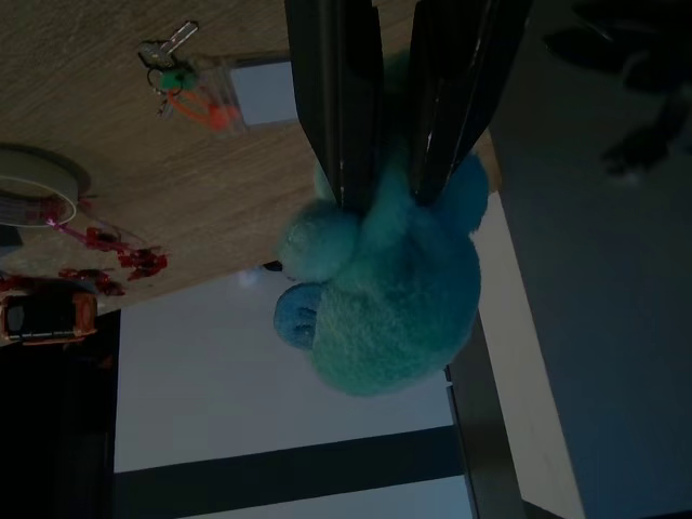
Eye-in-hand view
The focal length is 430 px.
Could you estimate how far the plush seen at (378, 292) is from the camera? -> The z-distance from the camera to the plush seen at (378, 292) is 9.4 cm.
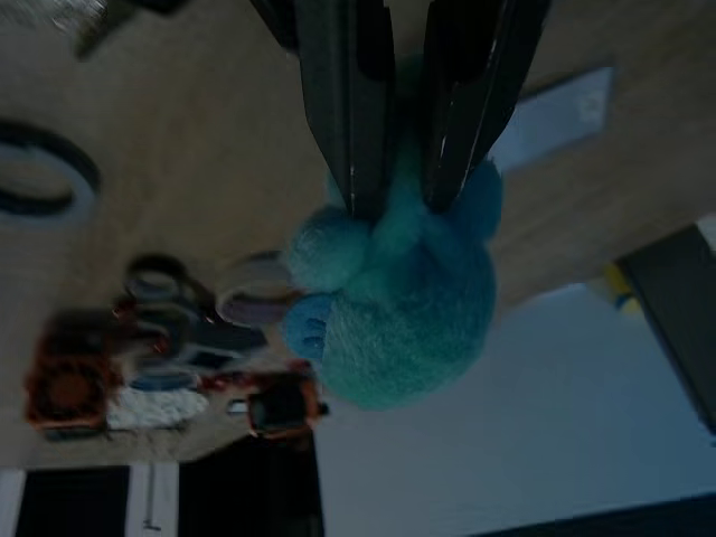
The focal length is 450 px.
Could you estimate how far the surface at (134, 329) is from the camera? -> The z-distance from the camera to the surface at (134, 329) is 38.8 cm.
